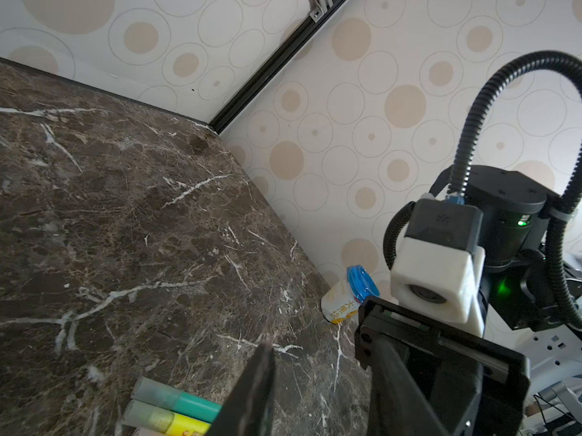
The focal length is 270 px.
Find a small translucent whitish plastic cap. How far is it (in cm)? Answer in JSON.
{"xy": [143, 415], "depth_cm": 21.7}
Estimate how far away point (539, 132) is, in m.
0.658
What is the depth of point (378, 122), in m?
0.734
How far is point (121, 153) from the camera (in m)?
0.400
